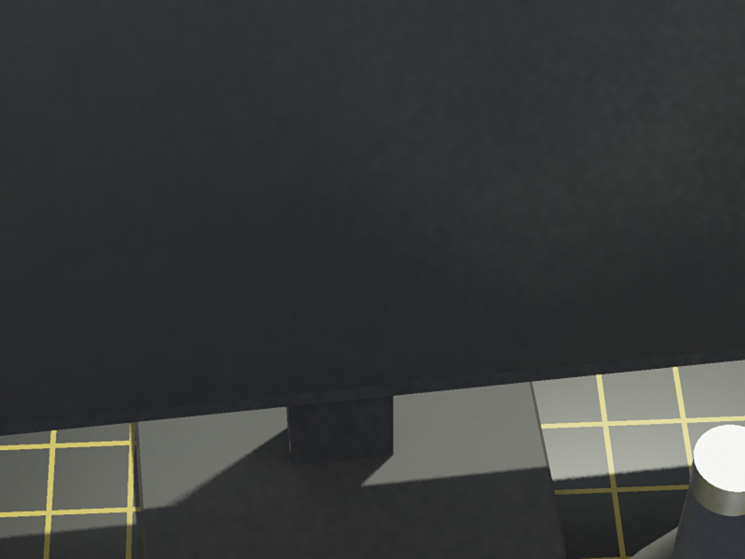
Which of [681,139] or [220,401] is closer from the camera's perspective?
[681,139]

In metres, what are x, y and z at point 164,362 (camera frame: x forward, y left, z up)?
(1.067, 0.102, -0.041)

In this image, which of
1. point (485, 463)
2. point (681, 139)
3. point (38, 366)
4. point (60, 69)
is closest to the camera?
point (60, 69)

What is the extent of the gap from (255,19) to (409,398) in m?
0.35

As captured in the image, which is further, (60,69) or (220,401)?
(220,401)

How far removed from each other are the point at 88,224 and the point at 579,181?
0.23 meters

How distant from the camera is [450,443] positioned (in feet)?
3.86

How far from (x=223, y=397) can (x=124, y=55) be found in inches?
9.78

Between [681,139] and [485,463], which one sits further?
[485,463]

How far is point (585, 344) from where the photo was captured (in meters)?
1.10

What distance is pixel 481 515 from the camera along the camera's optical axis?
1147 millimetres

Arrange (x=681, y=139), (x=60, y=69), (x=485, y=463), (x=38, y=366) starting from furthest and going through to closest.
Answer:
(x=485, y=463), (x=38, y=366), (x=681, y=139), (x=60, y=69)

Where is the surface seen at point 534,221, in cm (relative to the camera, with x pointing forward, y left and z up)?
(101.6, -7.6, 2.7)

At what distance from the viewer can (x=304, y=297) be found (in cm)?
104.0

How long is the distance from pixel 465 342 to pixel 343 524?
0.428ft

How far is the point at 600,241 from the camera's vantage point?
1.03m

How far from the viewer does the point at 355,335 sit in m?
1.07

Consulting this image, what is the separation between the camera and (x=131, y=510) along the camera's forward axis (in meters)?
1.16

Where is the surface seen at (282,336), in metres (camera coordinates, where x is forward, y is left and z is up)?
(1.062, 0.044, -0.028)

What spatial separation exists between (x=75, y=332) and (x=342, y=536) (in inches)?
7.65

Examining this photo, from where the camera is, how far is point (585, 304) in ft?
3.51

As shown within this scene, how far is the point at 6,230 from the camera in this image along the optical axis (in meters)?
0.98

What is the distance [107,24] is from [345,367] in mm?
267
